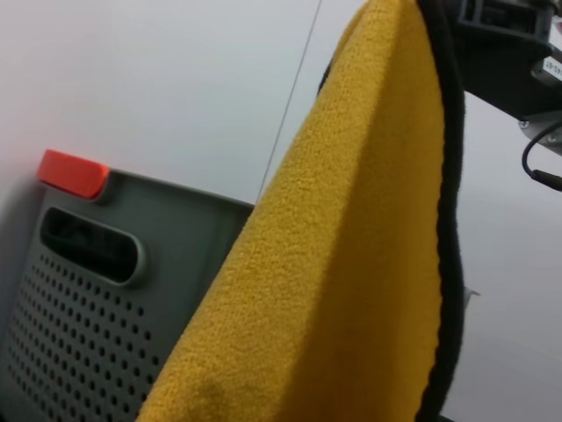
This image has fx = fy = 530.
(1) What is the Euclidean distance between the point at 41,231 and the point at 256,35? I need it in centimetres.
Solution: ~33 centimetres
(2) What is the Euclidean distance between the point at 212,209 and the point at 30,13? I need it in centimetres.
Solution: ~25 centimetres
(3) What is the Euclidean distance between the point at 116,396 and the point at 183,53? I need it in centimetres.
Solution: ~34 centimetres
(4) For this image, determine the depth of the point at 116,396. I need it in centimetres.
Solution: ~30 centimetres
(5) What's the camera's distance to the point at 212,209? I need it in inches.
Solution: ~11 inches
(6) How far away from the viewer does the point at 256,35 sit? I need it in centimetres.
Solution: ~58 centimetres
